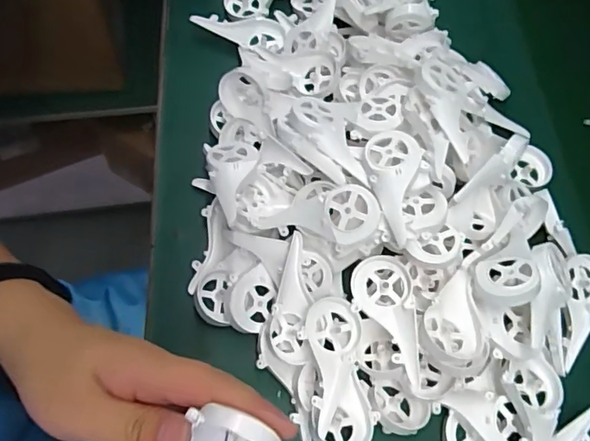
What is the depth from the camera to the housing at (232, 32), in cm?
52.0
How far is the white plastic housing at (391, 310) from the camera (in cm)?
38.0
